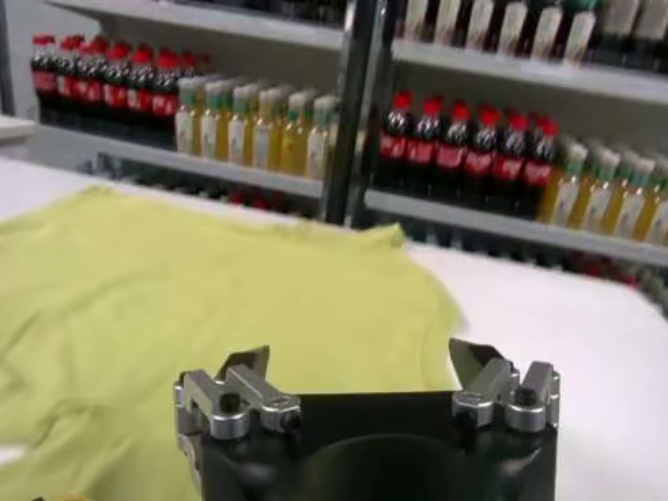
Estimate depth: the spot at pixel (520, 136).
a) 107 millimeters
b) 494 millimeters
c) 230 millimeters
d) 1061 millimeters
d)
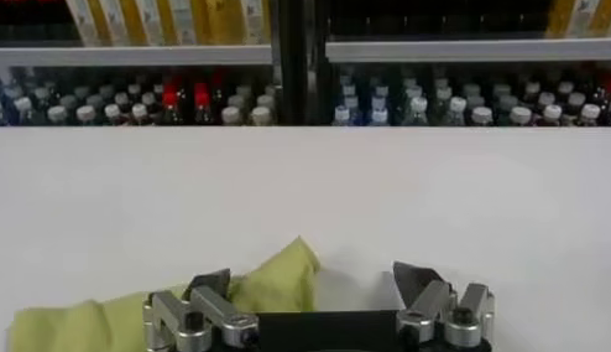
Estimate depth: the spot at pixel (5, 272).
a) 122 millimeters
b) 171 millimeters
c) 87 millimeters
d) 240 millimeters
d)
